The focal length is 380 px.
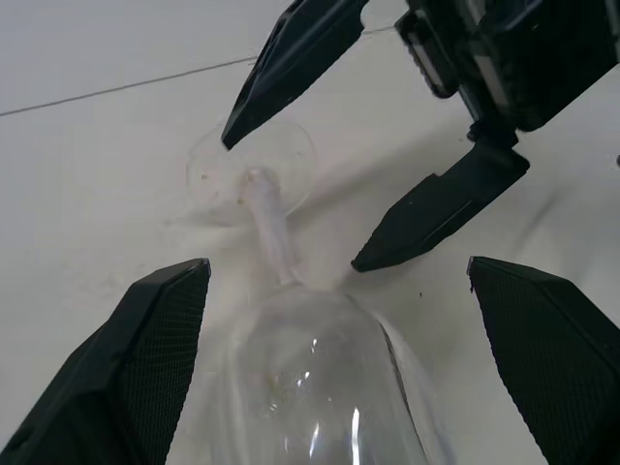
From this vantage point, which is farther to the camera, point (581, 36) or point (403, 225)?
point (403, 225)

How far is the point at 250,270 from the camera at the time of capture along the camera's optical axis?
20.6cm

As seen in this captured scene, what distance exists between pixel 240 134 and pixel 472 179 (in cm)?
8.7

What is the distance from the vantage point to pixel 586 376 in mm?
62

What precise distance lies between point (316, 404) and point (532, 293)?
0.357ft

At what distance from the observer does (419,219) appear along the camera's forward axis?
0.466 ft

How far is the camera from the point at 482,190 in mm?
139

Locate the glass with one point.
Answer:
(292,291)

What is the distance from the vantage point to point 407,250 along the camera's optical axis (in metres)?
0.140

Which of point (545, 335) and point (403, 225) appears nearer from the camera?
point (545, 335)

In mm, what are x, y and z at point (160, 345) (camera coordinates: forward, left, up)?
(70, 27, -20)

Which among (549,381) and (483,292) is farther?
(483,292)

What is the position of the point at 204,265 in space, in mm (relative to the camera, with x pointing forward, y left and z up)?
(100, 27, -8)

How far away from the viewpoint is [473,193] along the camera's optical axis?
138mm

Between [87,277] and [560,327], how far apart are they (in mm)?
198

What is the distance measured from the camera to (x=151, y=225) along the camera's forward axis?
0.217 m

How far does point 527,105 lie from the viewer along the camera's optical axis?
114mm

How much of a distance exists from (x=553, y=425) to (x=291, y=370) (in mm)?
112
